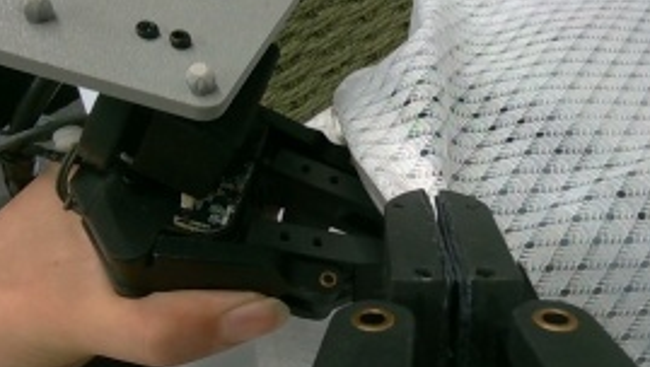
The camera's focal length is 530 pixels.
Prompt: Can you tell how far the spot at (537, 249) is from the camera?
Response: 5.6 inches

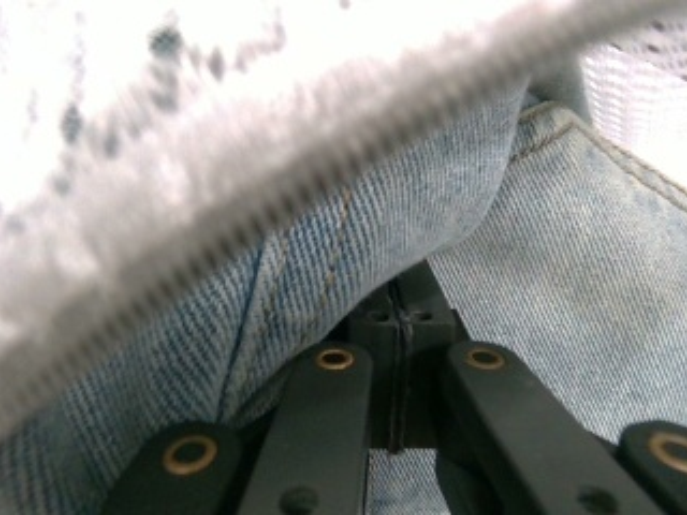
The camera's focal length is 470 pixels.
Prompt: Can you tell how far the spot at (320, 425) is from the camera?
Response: 2.3 inches

